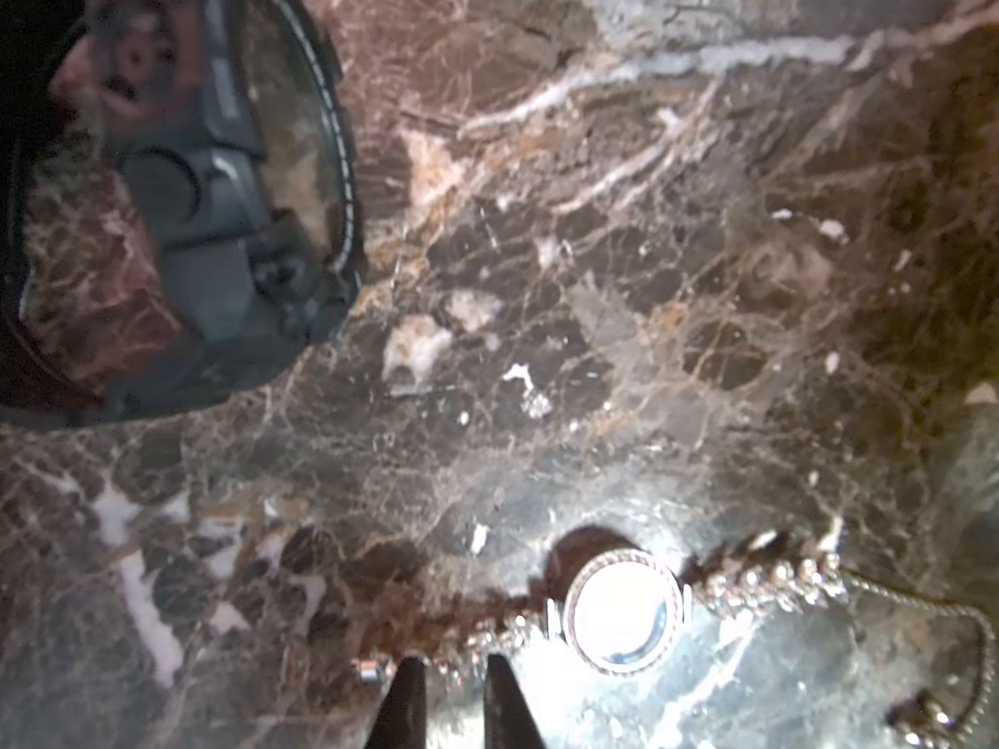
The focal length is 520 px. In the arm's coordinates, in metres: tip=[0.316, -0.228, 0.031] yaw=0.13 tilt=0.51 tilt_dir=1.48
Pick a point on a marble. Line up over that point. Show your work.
Marble: at (786, 270)
Spot straight below the gripper: (441, 640)
Error right in the image ≈ 0.080 m
Error up in the image ≈ 0.076 m
Image right, in the arm's axes = (cos(yaw), sin(yaw)) = (cos(0.13), sin(0.13)) = (0.992, 0.130)
Image up, in the arm's axes = (-sin(yaw), cos(yaw)) = (-0.130, 0.992)
Move = error right * image right + error up * image up = 0.080 * (0.992, 0.130) + 0.076 * (-0.130, 0.992) = (0.069, 0.086) m
New position = tip + move = (0.316, -0.228) + (0.069, 0.086) = (0.385, -0.142) m
Distance to move = sqrt(0.069^2 + 0.086^2) = 0.110 m
Lined up before moving (within 0.02 m)? 0.110 >= 0.02, so no
